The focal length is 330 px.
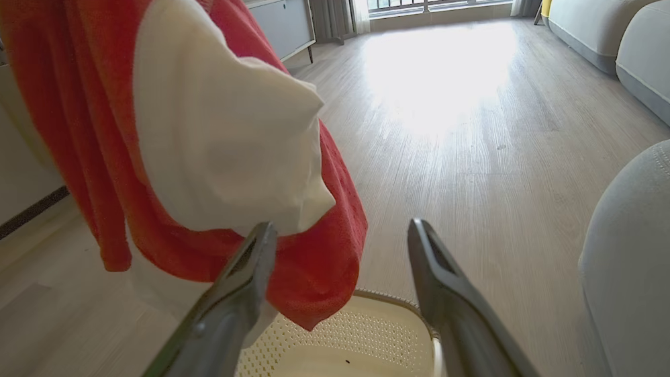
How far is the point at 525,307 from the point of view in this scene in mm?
602

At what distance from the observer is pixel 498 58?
5.960 feet

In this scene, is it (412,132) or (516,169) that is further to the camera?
(412,132)

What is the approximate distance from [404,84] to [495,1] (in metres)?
1.827

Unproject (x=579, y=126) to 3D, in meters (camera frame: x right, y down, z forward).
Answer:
(0.825, -0.209, 1.079)

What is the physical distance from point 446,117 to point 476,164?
36.9 cm

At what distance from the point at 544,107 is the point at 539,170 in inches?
17.90

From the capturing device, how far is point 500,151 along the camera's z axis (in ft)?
3.424

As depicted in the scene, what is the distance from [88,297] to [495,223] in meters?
1.011

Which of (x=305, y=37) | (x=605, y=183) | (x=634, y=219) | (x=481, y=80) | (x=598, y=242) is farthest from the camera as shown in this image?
(x=305, y=37)

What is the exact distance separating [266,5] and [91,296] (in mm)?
1642

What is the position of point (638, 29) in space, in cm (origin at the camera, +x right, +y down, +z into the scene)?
(105.5, -55.3, 106.9)

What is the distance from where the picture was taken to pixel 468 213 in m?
0.835

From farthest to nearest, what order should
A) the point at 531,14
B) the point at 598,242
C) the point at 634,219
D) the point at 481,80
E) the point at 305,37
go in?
the point at 531,14 → the point at 305,37 → the point at 481,80 → the point at 598,242 → the point at 634,219

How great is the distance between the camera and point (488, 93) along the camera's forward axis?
4.717 feet

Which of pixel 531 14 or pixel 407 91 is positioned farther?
pixel 531 14

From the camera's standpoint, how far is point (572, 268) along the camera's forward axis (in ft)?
2.125

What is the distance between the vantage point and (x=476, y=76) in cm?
165.4

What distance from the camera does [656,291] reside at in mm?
330

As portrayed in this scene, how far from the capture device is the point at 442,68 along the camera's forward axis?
6.055 feet

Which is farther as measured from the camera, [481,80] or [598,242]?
[481,80]

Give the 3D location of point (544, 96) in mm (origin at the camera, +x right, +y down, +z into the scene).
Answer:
(865, -381, 1322)

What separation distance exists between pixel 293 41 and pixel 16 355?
1982 millimetres
